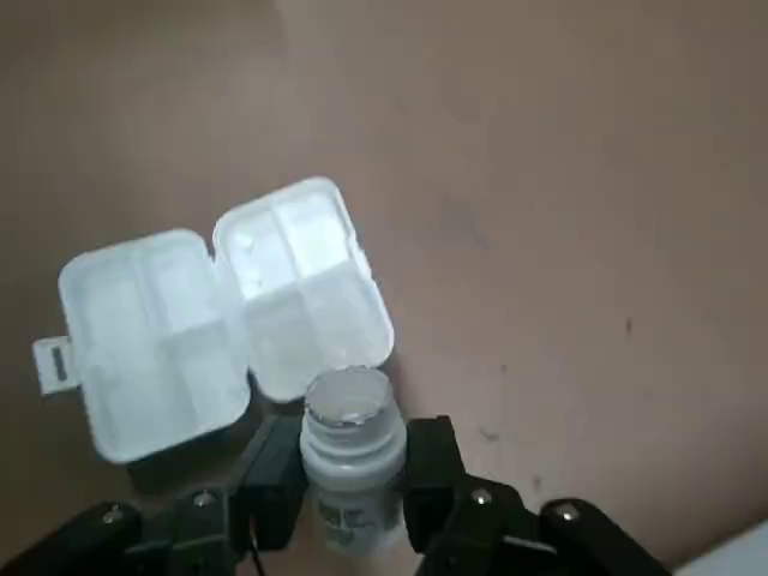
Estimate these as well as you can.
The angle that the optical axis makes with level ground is 76°.
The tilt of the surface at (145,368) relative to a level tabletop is 9°.
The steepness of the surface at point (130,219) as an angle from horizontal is 0°.
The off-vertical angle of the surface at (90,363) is 49°.
